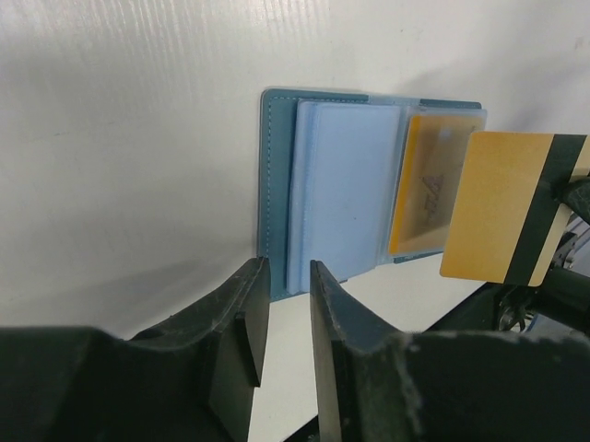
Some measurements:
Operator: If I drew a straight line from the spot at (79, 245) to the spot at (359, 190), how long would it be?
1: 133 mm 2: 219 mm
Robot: 1
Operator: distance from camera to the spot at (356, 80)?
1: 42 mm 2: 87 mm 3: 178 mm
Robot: 3
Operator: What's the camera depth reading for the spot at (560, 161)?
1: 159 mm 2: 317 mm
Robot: 1
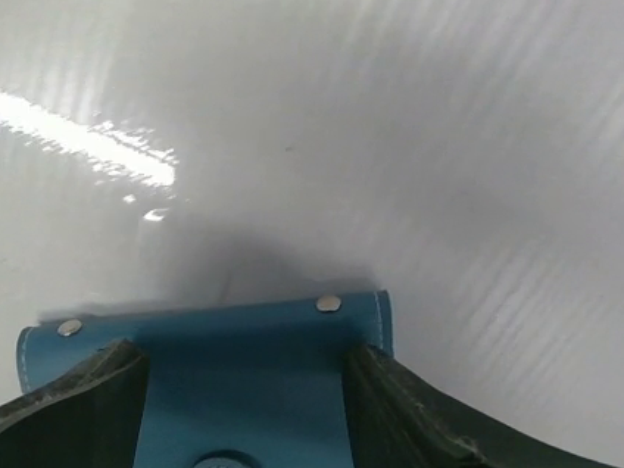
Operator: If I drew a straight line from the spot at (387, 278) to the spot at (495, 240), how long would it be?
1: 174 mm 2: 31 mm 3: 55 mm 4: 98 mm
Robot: 2
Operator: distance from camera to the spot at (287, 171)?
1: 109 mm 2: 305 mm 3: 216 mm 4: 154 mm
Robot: 4
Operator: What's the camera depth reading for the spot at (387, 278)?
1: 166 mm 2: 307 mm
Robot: 1
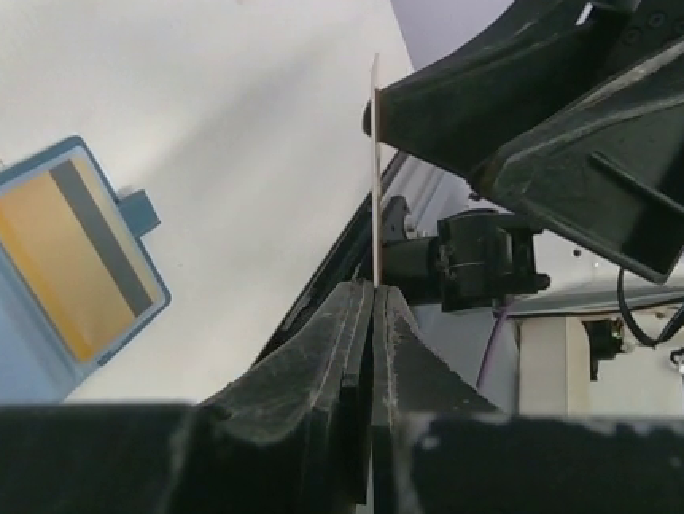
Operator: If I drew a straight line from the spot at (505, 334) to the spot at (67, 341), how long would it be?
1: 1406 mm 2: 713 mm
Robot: 2
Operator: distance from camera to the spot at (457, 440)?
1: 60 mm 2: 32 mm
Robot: 2
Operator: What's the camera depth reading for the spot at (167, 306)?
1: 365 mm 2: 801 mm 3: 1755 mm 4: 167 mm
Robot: 1
